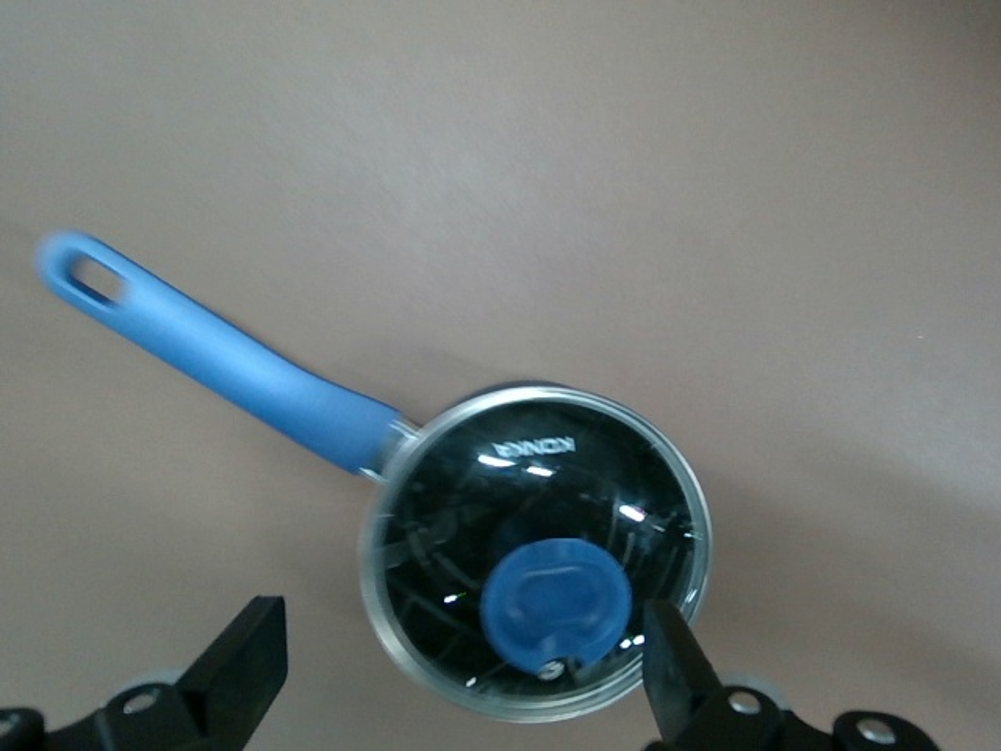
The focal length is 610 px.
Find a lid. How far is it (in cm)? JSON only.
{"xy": [540, 512], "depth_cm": 30.9}
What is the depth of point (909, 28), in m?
0.356
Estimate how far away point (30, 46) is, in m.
0.327
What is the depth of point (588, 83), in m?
0.351
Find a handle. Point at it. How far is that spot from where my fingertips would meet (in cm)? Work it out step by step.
Where the fingertips would meet: pixel (467, 611), depth ≈ 16.4 cm
Handle: pixel (338, 423), depth ≈ 31.1 cm
Forward = object depth − fingertip depth = 31.1 − 16.4 = 14.7 cm
Right of the fingertips ≈ -7.5 cm
Down from the fingertips ≈ -4.1 cm
Total distance = √(forward² + right² + down²) = √(14.7² + (-7.5)² + (-4.1)²) = 17.0 cm
